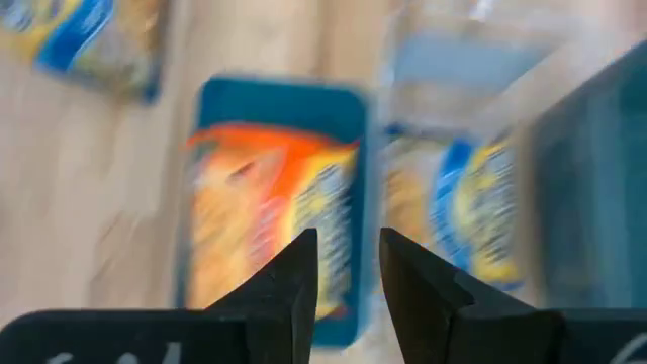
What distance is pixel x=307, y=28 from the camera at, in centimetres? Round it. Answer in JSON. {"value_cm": 32}
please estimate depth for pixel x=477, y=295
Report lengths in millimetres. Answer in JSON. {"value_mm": 63}
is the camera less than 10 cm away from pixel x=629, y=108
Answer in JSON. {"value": false}
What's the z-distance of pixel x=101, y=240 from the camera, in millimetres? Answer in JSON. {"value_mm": 272}
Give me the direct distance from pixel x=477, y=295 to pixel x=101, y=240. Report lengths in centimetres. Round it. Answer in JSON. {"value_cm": 30}
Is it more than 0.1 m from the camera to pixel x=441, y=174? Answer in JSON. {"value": true}
